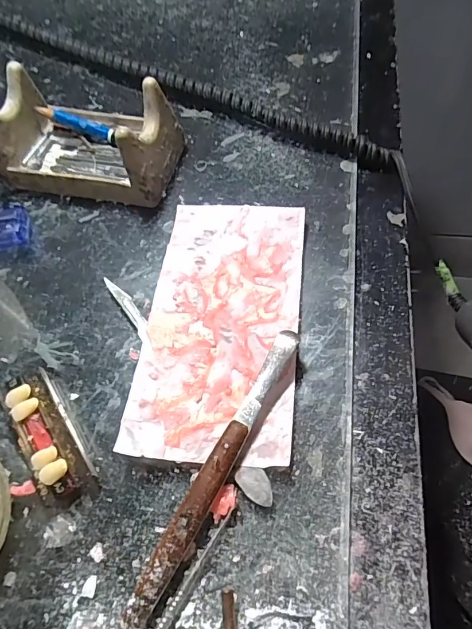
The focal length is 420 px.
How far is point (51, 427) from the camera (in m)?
0.181
